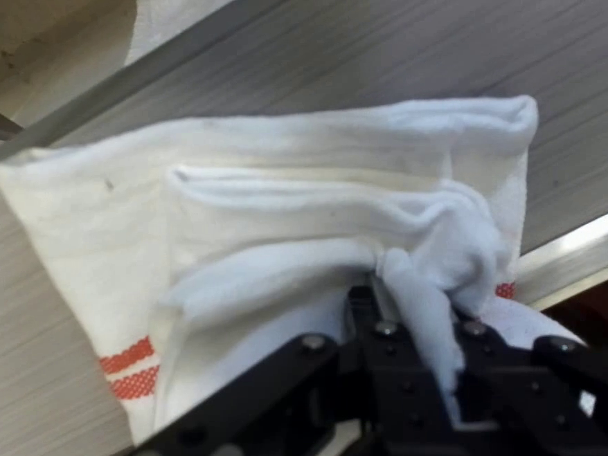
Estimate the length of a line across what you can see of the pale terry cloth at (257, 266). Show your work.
True span ≈ 14.2 cm
Endpoints: (62, 295), (521, 227)
Span in pixels = √((521 - 62)² + (295 - 227)²) = 464 px
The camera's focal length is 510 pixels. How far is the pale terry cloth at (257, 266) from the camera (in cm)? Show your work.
Distance from the camera = focal length · true span / span in pixels = 510 · 14.2 / 464 = 15.6 cm
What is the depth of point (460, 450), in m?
0.08
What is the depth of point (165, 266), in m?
0.15
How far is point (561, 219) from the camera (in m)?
0.17
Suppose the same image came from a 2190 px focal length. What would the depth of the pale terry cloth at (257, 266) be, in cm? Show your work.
Distance from the camera = focal length · true span / span in pixels = 2190 · 14.2 / 464 = 67.0 cm
